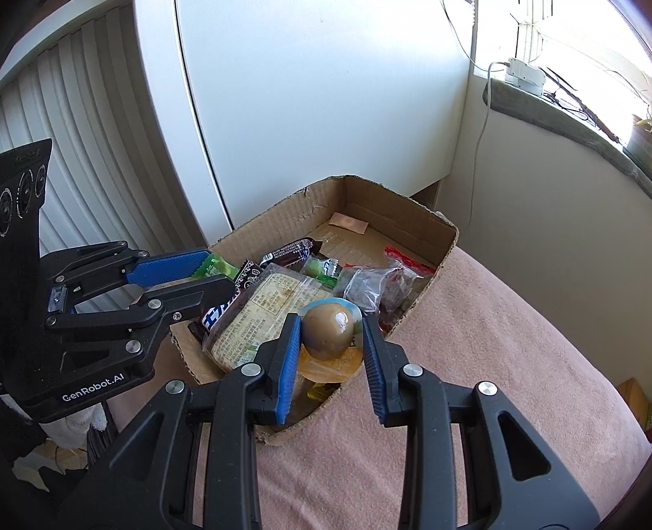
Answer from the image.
- Tell me if point (248, 170) is nearer to the camera than 20 cm. Write 1 for yes and 0 for no.
= 0
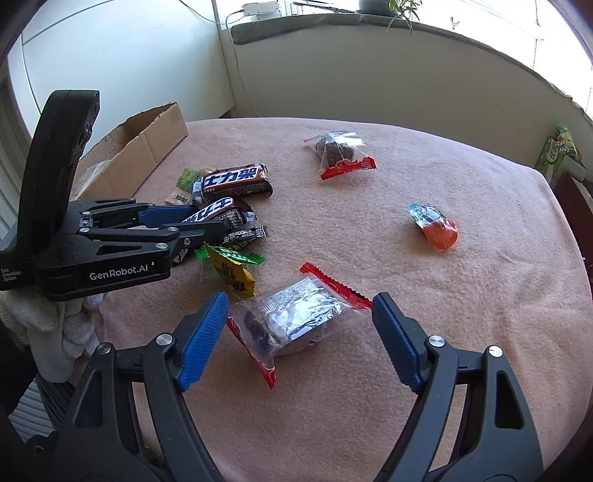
- Tell me if point (474, 251) is nearer to the camera than 28 cm. Write 1 for yes and 0 for no.
= 1
